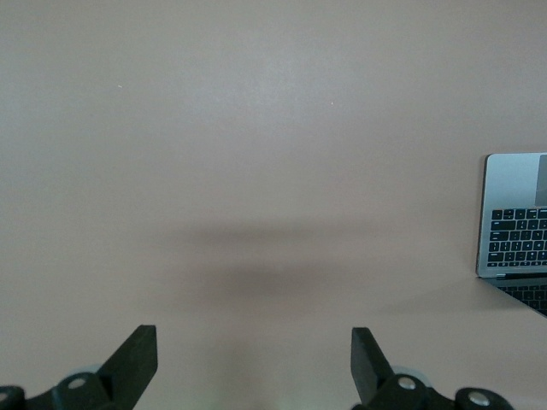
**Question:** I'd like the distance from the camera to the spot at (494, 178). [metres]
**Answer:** roughly 0.535 m

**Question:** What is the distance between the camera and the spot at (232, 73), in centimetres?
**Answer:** roughly 50.7 cm

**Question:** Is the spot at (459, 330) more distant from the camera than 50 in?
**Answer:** nope

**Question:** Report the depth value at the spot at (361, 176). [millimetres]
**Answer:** roughly 537 mm

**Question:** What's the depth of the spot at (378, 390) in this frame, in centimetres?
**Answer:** roughly 10.9 cm

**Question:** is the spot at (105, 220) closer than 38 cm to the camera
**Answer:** nope

